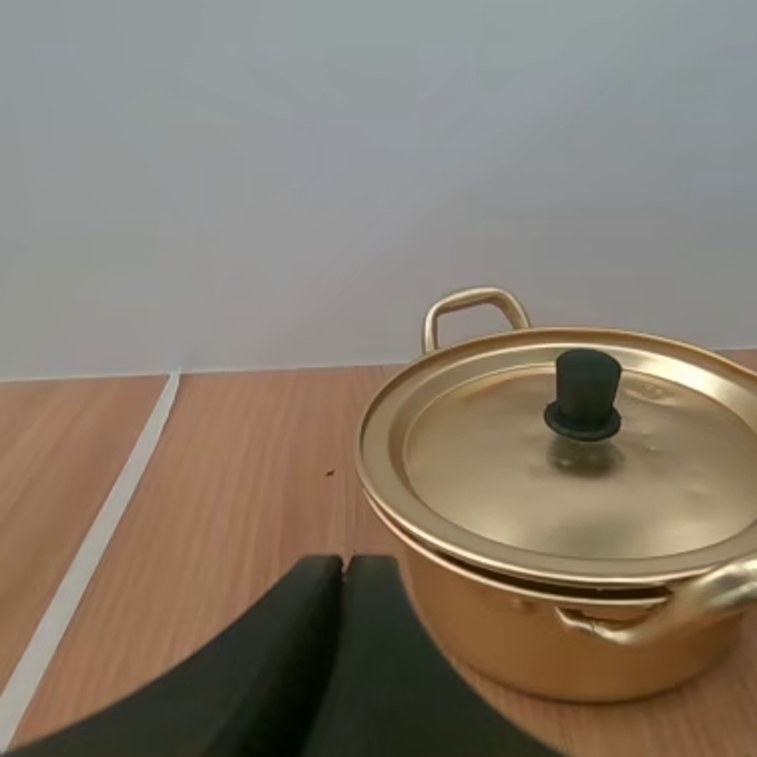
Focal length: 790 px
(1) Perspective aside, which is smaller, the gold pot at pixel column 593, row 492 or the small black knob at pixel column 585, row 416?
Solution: small black knob
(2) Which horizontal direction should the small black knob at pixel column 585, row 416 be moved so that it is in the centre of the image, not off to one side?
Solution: left
